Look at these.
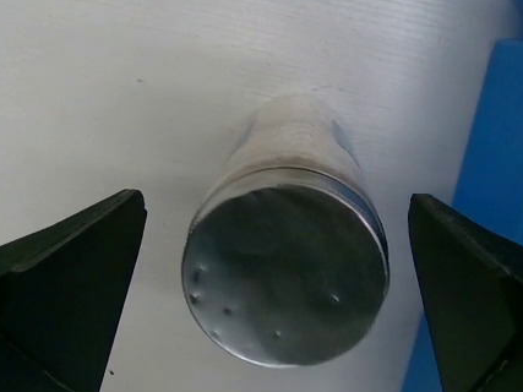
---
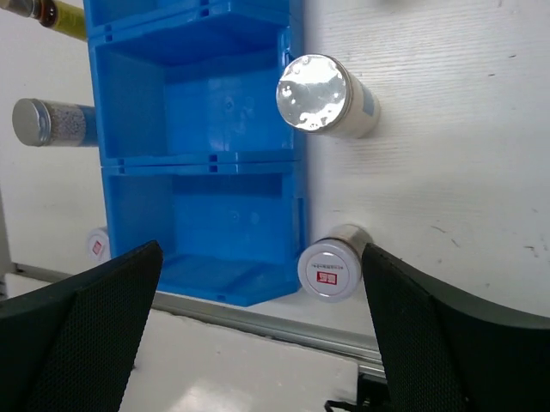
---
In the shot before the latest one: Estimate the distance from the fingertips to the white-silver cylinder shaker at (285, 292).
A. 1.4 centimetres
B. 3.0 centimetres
B.

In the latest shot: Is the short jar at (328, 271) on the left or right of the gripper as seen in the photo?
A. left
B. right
B.

